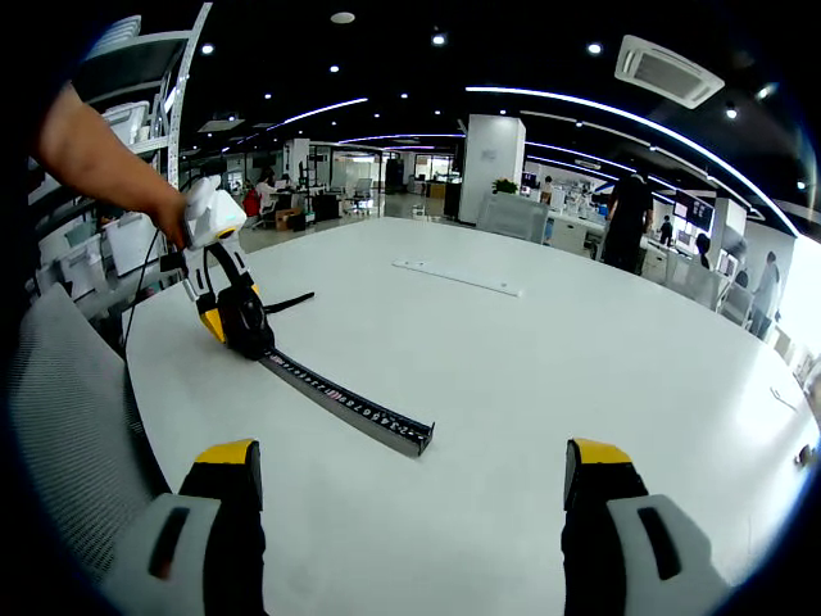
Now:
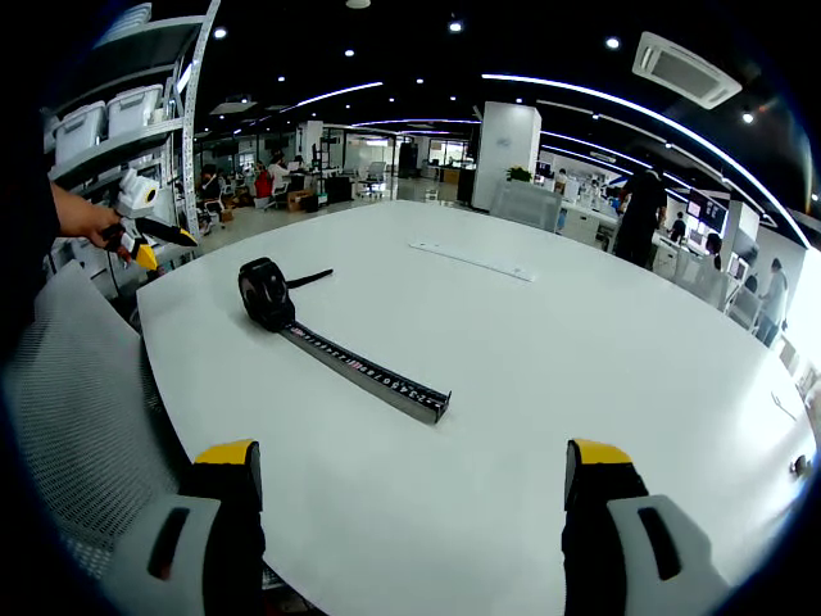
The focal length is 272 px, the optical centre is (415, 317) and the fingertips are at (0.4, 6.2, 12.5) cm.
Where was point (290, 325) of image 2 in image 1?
[269, 352]
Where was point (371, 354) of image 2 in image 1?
[349, 385]
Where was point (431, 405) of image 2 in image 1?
[413, 437]
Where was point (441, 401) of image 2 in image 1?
[425, 433]
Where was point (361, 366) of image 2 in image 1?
[340, 396]
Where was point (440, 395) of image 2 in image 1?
[423, 427]
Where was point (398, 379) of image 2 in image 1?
[379, 410]
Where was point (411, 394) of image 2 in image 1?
[392, 426]
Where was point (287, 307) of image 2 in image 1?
[266, 333]
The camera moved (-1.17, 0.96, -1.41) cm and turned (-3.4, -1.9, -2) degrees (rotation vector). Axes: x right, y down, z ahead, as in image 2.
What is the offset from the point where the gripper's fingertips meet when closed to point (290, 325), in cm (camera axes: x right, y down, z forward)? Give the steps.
In image 1: (269, 352)
Lens distortion: too large to triangulate
Estimated depth ~ 32.2 cm
Right of the camera ~ -16.0 cm
Down from the camera ~ 1.0 cm
Offset = (right, down, depth) - fingertips = (-16.0, 1.0, 32.2) - (0.4, 6.2, 12.5) = (-16.4, -5.2, 19.7) cm
Between the fingers? no
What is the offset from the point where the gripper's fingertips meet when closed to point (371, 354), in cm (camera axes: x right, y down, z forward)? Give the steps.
In image 1: (349, 385)
Lens distortion: too large to triangulate
Estimated depth ~ 30.3 cm
Right of the camera = (x - centre x) * depth / focal length = (371 - 415) * 30.3 / 272 = -4.9 cm
Down from the camera = (y - centre y) * depth / focal length = (354 - 317) * 30.3 / 272 = 4.1 cm
Offset = (right, down, depth) - fingertips = (-4.9, 4.1, 30.3) - (0.4, 6.2, 12.5) = (-5.3, -2.1, 17.8) cm
Between the fingers? no
